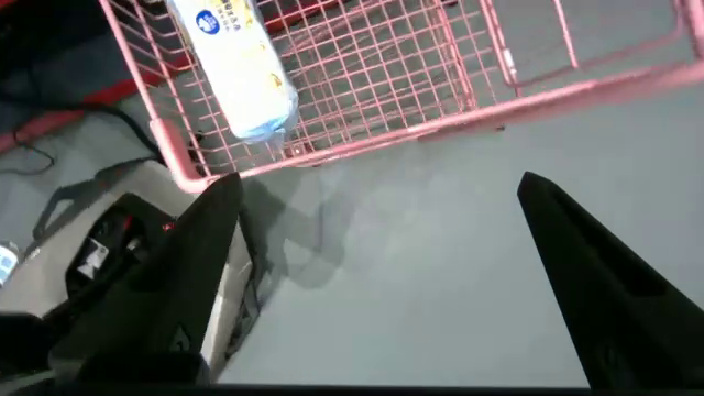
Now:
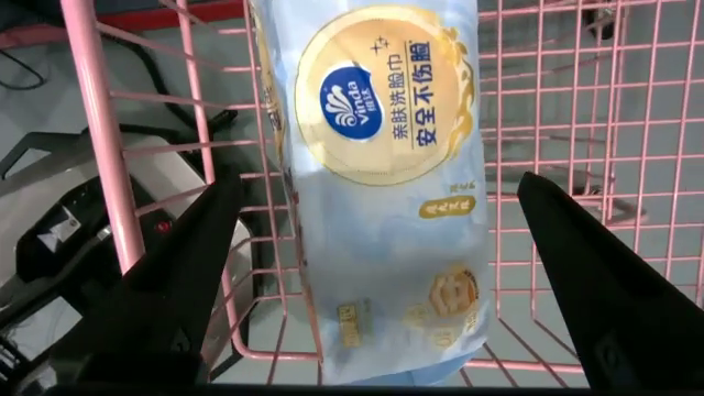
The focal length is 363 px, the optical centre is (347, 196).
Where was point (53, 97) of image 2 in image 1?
[63, 171]
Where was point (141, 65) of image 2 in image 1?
[124, 125]
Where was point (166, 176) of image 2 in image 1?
[162, 188]
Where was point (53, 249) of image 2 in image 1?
[91, 276]
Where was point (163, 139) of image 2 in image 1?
[152, 160]
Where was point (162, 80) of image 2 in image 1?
[143, 133]
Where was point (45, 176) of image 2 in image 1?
[74, 217]
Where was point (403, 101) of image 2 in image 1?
[224, 17]
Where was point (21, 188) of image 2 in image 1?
[58, 231]
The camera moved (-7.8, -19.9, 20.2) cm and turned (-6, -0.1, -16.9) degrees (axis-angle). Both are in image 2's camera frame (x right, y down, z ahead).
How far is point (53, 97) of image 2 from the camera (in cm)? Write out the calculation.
Match in image 1: (63, 171)
Lens distortion: small
Without the rotation = (63, 171) rotated by (6, 0.1, 16.9) degrees = (83, 49)
Disparity in y = 49 - 97 = -48 px
Pixels from centre = 49 - 196 = -147 px
Depth = (focal length * move down - pixels from centre * move ahead) / disparity = (363 * (-19.9) - (-147) * 20.2) / (-48) = (-7223.7 - (-2969.4)) / (-48) = -4254.3 / (-48) = 88.6 cm
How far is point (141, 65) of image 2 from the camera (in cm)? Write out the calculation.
Match in image 1: (124, 125)
Lens distortion: small
Without the rotation = (124, 125) rotated by (6, 0.1, 16.9) degrees = (154, 20)
Disparity in y = 20 - 65 = -45 px
Pixels from centre = 20 - 196 = -176 px
Depth = (focal length * move down - pixels from centre * move ahead) / disparity = (363 * (-19.9) - (-176) * 20.2) / (-45) = (-7223.7 - (-3555.2)) / (-45) = -3668.5 / (-45) = 81.5 cm
